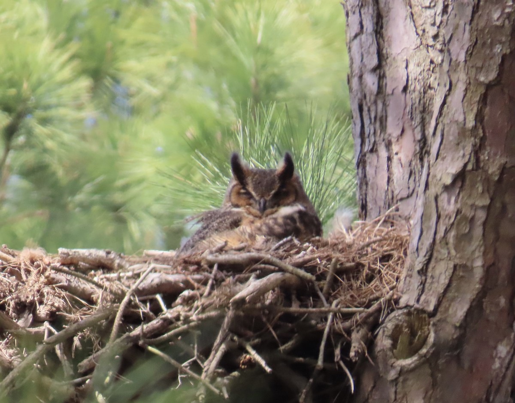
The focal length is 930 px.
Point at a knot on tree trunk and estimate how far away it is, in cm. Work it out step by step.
Position in the image: (404, 341)
Endpoints: (385, 373), (422, 310)
Span in the image = sqrt((422 - 385)^2 + (373 - 310)^2) = 73 px
Physical span ≈ 15.1 cm
Distance = focal length * physical span / span in the image = 930 * 15.1 / 73 = 192.4 cm
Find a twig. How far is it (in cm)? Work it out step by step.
Position in the image: (141, 335)
Endpoints: (77, 365), (220, 312)
Span in the image = sqrt((220 - 77)^2 + (365 - 312)^2) = 153 px
Physical span ≈ 32.8 cm
Distance = focal length * physical span / span in the image = 930 * 32.8 / 153 = 199.4 cm
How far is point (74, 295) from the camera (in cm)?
214.3
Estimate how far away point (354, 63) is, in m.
2.544
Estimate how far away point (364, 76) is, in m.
2.512
